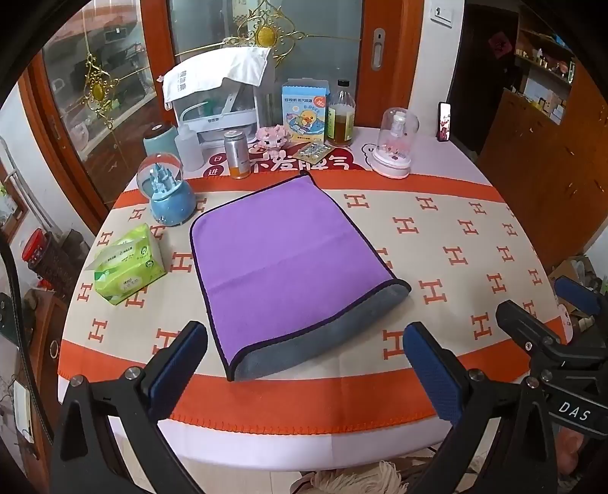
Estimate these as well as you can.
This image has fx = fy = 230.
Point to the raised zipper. no raised zipper in this image
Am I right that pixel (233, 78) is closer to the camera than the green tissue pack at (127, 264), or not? no
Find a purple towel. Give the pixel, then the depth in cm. (283, 258), 38 cm
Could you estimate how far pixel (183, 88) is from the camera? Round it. 45 cm
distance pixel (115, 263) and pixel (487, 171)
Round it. 262 cm
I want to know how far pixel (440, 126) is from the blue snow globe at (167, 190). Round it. 89 cm
